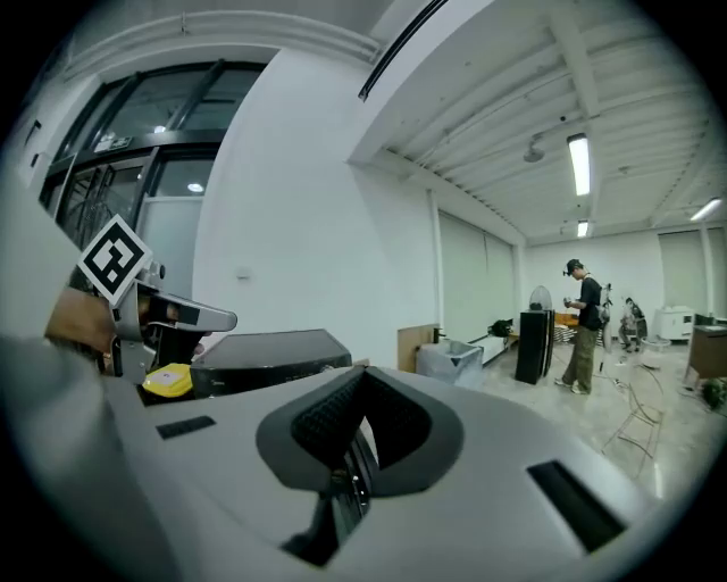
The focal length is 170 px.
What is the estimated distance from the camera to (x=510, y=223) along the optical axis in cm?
332.2

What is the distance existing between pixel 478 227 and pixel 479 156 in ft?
5.969

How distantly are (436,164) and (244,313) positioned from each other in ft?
8.404

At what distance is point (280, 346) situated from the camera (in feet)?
2.390

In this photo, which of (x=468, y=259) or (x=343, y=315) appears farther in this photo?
(x=468, y=259)

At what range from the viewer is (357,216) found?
1562mm

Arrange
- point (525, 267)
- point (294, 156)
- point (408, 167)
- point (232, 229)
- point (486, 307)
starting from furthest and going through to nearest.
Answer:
point (525, 267) → point (486, 307) → point (408, 167) → point (294, 156) → point (232, 229)

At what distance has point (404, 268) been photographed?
1.804 m

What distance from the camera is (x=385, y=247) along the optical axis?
1696mm

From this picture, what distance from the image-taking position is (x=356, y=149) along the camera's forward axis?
1.359 meters

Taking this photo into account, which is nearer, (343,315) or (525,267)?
(343,315)

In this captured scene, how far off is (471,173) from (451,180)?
0.307 m

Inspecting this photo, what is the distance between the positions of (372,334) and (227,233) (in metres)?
1.470

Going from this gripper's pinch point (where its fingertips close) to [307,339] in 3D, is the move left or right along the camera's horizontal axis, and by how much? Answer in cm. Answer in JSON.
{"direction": "left", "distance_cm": 31.0}

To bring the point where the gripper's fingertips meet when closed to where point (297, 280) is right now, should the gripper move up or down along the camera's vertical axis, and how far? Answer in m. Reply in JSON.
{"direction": "up", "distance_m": 0.084}

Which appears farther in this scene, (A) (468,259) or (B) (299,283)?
(A) (468,259)

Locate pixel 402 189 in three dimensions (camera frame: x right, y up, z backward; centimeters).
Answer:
(42.2, 112.3, -186.9)

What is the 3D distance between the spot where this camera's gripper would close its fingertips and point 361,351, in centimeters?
151.9

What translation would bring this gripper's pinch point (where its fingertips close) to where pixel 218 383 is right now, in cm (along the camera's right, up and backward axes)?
(-48.8, -27.9, -31.5)

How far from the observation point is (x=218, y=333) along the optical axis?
3.237ft

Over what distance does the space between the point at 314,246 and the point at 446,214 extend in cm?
224.4

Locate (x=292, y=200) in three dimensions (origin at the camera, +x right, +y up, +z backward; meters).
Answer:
(-0.616, 0.692, -1.282)

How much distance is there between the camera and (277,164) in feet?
3.979

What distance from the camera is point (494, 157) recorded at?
149.4 centimetres

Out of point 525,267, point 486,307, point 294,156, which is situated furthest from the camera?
point 525,267

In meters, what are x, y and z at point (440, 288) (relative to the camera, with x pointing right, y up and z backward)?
(0.901, -0.049, -2.027)

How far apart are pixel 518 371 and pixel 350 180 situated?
3.443 meters
